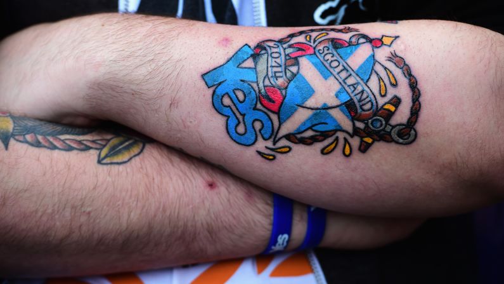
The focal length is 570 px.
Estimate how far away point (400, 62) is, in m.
0.370
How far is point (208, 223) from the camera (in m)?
0.407
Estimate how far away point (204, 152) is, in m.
0.390
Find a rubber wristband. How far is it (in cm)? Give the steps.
Location: (280, 224)
Edges: (276, 251), (284, 197)
Size in pixels = √((284 - 276)² + (251 - 197)²) = 55 px
True size ≈ 4.0 cm
Distance from the camera = focal length · true size / size in pixels = 570 · 4.0 / 55 = 41.5 cm
